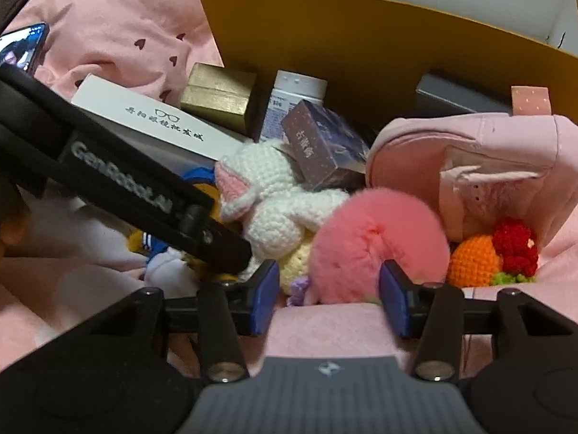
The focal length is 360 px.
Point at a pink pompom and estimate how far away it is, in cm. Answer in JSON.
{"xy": [376, 239], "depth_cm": 17.0}
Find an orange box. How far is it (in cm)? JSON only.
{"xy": [404, 53], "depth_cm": 21.5}
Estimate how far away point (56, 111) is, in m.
0.078
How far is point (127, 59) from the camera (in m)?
0.261
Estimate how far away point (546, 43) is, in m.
0.330
